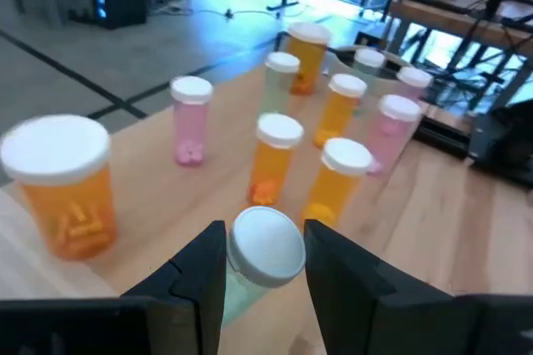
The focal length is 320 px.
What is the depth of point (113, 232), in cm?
18.4
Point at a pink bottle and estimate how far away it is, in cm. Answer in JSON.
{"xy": [191, 89], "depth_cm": 21.6}
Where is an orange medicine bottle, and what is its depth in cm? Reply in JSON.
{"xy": [279, 128], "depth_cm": 19.0}
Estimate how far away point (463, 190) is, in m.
0.513
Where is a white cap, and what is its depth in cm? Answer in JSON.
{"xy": [266, 243], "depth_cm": 9.8}
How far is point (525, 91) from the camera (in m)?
1.511
